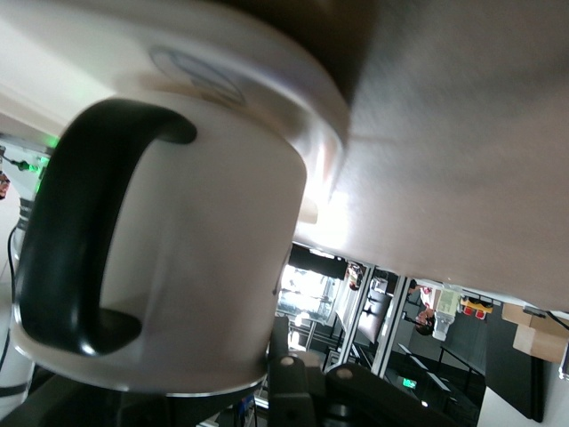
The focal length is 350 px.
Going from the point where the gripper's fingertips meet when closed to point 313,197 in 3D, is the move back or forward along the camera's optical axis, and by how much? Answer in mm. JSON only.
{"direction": "forward", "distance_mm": 65}

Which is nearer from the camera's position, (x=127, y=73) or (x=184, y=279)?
(x=184, y=279)

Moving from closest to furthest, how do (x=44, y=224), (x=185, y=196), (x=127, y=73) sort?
(x=44, y=224) < (x=185, y=196) < (x=127, y=73)

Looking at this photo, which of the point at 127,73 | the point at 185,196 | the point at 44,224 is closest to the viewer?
the point at 44,224

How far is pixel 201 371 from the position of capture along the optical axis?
0.321 ft

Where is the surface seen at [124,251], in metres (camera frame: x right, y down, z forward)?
(-0.042, 0.009, 0.088)

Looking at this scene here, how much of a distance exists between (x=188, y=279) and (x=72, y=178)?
3.9 cm

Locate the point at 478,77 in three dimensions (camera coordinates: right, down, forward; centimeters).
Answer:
(3.8, -2.7, 6.7)

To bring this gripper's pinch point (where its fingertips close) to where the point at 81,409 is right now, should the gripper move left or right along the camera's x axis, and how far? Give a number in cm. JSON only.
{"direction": "left", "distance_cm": 4.5}

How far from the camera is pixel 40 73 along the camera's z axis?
0.152 metres

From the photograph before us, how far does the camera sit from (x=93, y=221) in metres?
0.069

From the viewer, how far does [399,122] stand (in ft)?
0.315

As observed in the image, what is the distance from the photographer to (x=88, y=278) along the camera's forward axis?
0.068 m

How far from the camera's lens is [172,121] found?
0.086 metres

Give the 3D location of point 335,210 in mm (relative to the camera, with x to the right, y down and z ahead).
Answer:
(41, -6, 295)

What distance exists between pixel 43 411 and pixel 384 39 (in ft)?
0.392

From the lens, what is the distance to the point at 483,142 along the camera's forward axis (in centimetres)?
9.3

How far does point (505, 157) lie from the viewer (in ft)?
0.323

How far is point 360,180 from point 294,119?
71 millimetres

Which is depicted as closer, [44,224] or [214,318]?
[44,224]

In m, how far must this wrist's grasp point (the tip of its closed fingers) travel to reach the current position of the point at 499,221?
0.130

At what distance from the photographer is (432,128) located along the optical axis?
0.094m

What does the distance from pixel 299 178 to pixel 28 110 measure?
0.229 m

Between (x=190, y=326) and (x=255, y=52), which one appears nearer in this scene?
(x=255, y=52)

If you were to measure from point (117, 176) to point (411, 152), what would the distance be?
9.0 centimetres

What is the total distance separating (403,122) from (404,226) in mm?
183

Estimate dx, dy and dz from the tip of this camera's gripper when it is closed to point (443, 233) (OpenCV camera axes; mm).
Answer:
(122, -51, 81)
